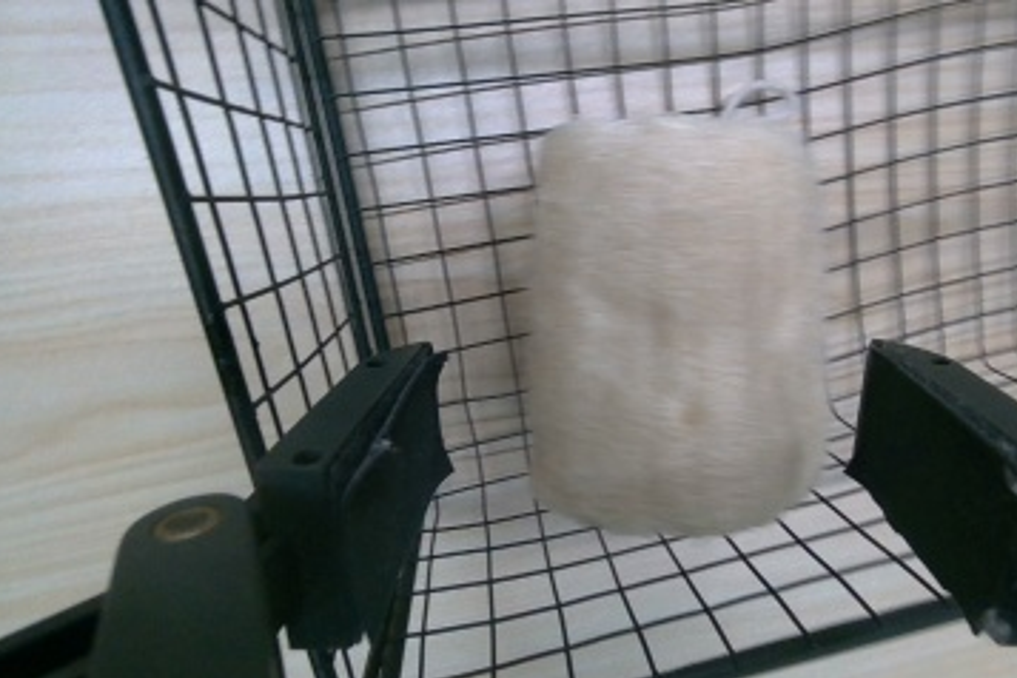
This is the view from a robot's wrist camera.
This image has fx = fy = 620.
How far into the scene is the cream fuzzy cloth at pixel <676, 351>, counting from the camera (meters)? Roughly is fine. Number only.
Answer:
0.11
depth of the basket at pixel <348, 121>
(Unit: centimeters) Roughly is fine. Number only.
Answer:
15
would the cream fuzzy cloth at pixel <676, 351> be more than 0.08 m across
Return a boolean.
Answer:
False
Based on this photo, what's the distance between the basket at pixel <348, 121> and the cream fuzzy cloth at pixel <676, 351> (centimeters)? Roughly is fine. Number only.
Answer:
10
